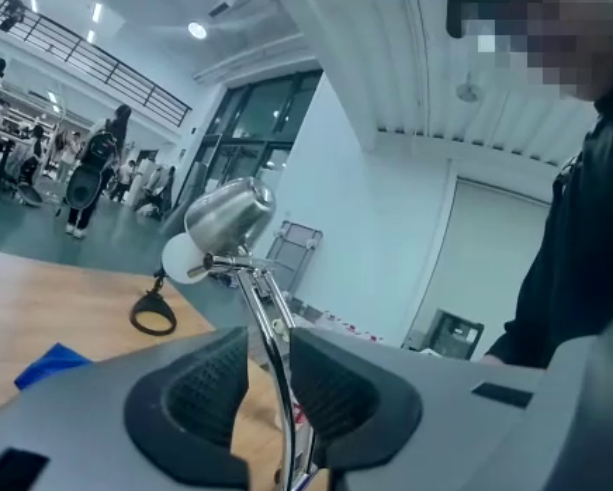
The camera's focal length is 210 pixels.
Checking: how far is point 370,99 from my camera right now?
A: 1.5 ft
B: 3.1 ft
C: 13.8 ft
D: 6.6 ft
D
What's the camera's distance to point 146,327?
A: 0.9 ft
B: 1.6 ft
B
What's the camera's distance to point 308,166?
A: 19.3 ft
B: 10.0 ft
B
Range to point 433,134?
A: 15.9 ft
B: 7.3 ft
B
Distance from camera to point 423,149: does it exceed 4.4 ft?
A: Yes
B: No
A
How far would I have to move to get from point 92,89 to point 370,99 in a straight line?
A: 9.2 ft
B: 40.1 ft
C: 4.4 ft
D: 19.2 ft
D
